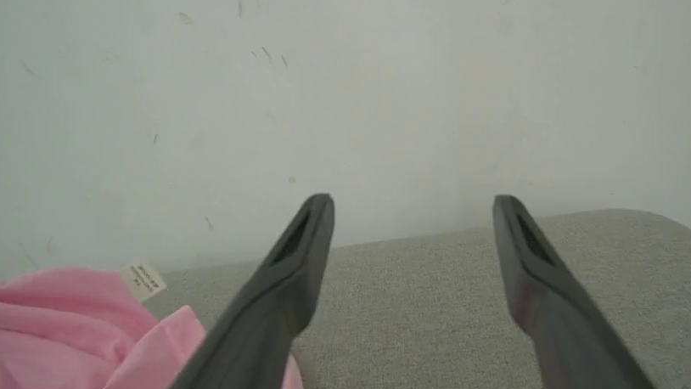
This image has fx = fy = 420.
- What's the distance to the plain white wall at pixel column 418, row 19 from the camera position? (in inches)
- 18.4 inches
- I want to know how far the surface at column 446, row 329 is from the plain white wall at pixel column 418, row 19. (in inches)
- 13.4 inches
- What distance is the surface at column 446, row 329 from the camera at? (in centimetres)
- 32.0 centimetres
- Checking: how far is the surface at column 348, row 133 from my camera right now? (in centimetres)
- 54.2 centimetres
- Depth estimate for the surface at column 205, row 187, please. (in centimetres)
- 59.3 centimetres
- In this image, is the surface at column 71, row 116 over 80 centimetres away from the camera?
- no
